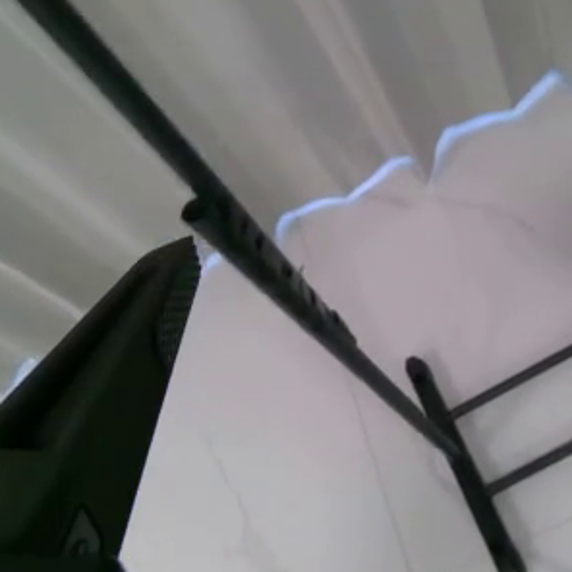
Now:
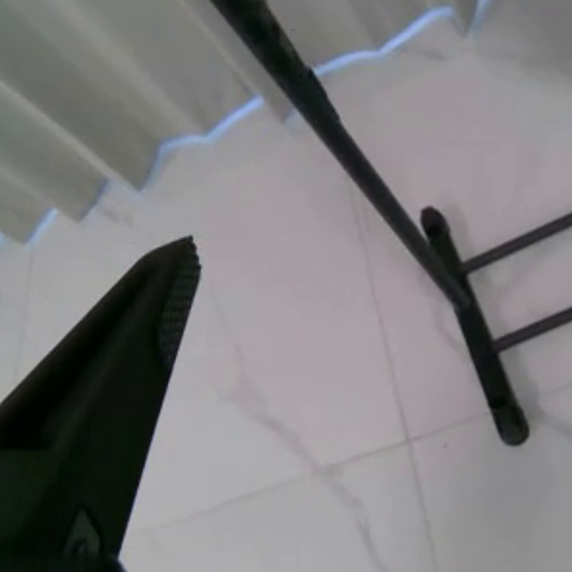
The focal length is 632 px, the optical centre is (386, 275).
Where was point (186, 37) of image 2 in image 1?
[169, 200]
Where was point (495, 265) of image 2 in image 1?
[479, 411]
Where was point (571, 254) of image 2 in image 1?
[546, 397]
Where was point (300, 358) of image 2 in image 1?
[302, 508]
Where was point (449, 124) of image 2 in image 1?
[421, 271]
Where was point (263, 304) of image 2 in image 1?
[260, 454]
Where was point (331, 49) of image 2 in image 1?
[302, 196]
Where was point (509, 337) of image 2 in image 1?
[500, 481]
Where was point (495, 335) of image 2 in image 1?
[487, 480]
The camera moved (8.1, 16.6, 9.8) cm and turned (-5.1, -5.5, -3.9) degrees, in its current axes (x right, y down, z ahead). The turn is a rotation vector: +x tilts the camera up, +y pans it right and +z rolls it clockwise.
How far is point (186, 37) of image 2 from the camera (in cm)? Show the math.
Match in image 1: (169, 200)
Lens distortion: small
Corrected for the turn = (169, 200) rotated by (5.1, 5.5, 3.9) degrees = (239, 133)
Parallax in y = 133 - 37 = 96 px
Pixels from centre = 133 - 275 = -142 px
Depth = (focal length · move down - pixels from centre · move ahead) / parallax = (632 · 16.6 - (-142) · 9.8) / 96 = (10491.2 - (-1391.6)) / 96 = 11882.8 / 96 = 123.8 cm
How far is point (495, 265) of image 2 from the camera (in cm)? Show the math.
Match in image 1: (479, 411)
Lens distortion: small
Corrected for the turn = (479, 411) rotated by (5.1, 5.5, 3.9) degrees = (532, 363)
Parallax in y = 363 - 265 = 98 px
Pixels from centre = 363 - 275 = 88 px
Depth = (focal length · move down - pixels from centre · move ahead) / parallax = (632 · 16.6 - 88 · 9.8) / 98 = (10491.2 - 862.4) / 98 = 9628.8 / 98 = 98.3 cm
